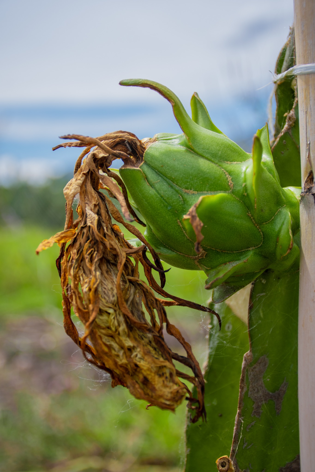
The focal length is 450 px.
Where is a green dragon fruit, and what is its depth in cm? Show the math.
Position in the image: (212, 199)
Opposite edges: (121, 81), (278, 269)
Span in pixels = sqrt((278 - 121)**2 + (269 - 81)**2) = 245 px
True span ~ 12.0 cm
Depth = focal length * true span / span in pixels = 450 * 12.0 / 245 = 22.0 cm
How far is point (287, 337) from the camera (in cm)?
26.6
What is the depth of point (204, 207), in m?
0.203
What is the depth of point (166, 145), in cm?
22.6
